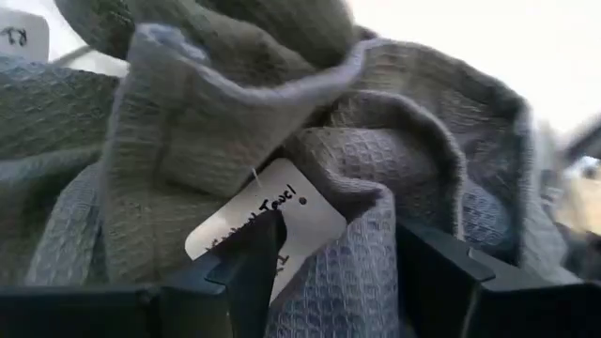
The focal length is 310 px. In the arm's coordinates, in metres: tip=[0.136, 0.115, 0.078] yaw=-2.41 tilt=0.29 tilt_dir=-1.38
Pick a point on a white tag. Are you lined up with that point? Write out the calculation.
White tag: at (302, 229)
Going straight down, the gripper lands at: (335, 222)
Gap right in the image ~ -0.014 m
Gap up in the image ~ 0.001 m
Image right, in the arm's axes = (cos(yaw), sin(yaw)) = (cos(-2.41), sin(-2.41)) = (-0.744, -0.668)
Image up, in the arm's axes = (-sin(yaw), cos(yaw)) = (0.668, -0.744)
Move = gap right * image right + gap up * image up = -0.014 * (-0.744, -0.668) + 0.001 * (0.668, -0.744) = (0.011, 0.009) m
New position = tip + move = (0.136, 0.115) + (0.011, 0.009) = (0.147, 0.124) m
Length of the move = sqrt(0.011**2 + 0.009**2) = 0.014 m
Lined up (within 0.02 m)? 0.014 < 0.02, so yes
